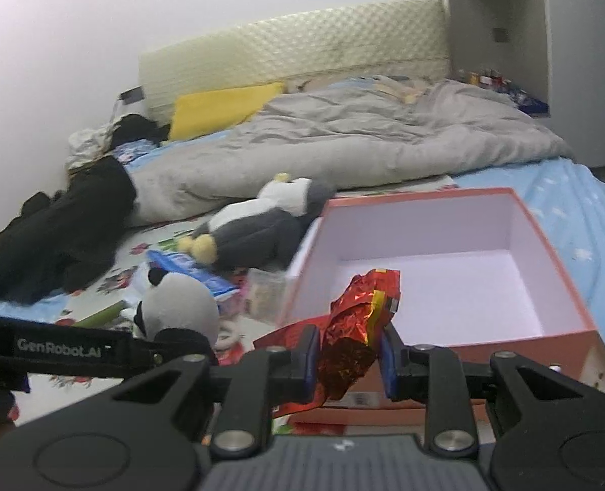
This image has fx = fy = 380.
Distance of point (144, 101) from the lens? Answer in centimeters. 214.0 centimeters
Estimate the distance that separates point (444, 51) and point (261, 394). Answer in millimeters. 2276 millimeters
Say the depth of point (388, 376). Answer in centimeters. 10.6 centimeters
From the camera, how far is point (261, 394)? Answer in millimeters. 80 millimeters
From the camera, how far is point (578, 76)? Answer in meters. 1.477 meters
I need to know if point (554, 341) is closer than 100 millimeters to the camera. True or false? false
